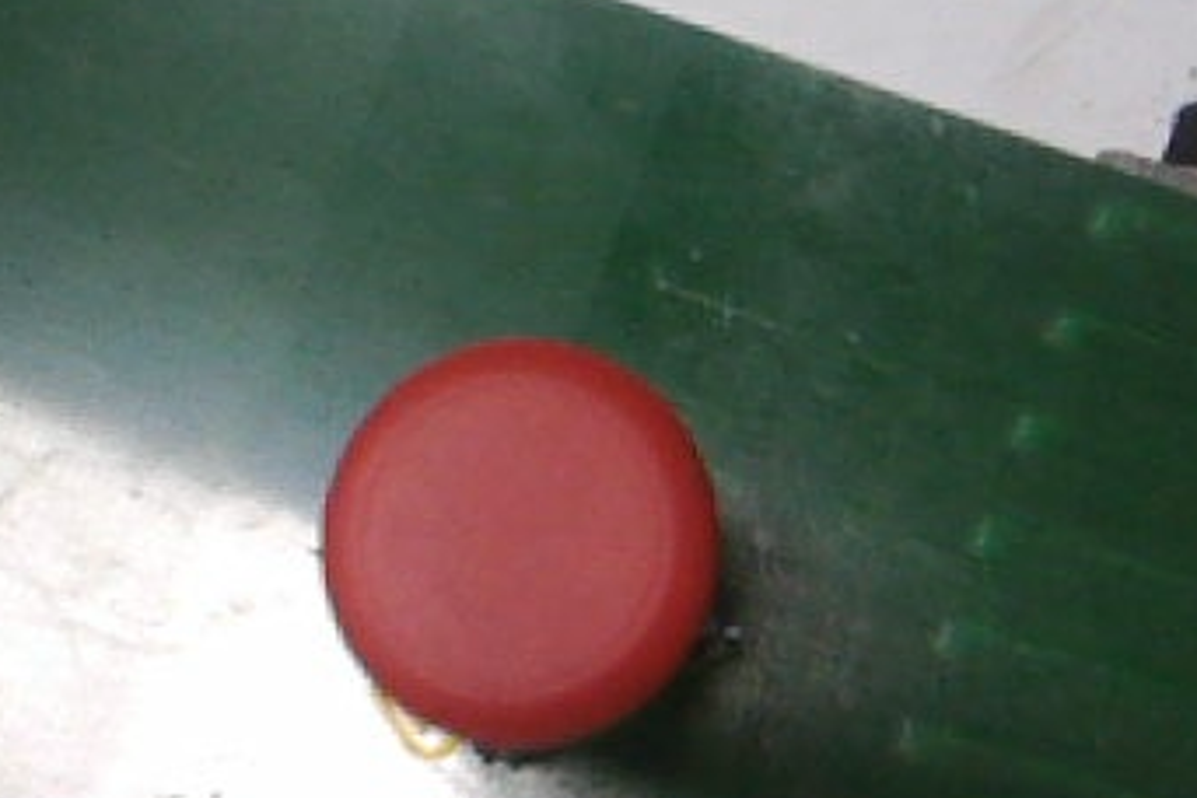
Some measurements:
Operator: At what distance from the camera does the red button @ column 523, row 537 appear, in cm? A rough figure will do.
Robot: About 16 cm from the camera.
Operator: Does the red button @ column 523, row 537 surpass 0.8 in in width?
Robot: Yes
